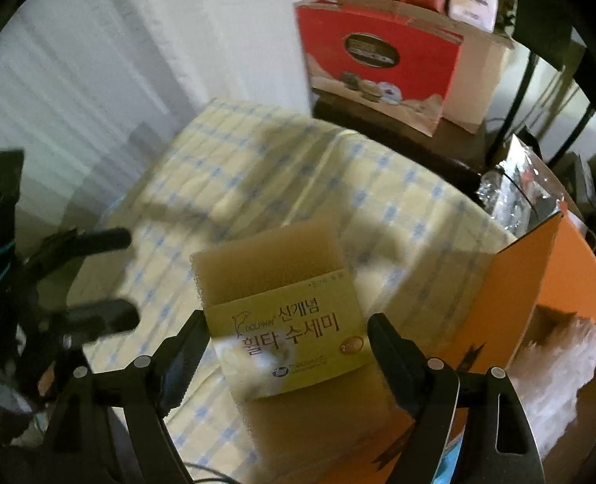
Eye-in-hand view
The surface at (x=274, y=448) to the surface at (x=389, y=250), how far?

16.2 cm or so.

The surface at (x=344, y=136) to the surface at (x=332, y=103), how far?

35.0 cm or so.

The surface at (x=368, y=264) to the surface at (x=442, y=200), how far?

9.6 cm or so.

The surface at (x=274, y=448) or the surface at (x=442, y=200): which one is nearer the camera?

The surface at (x=274, y=448) sits closer.

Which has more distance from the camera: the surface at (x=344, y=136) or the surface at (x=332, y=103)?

I'd go with the surface at (x=332, y=103).

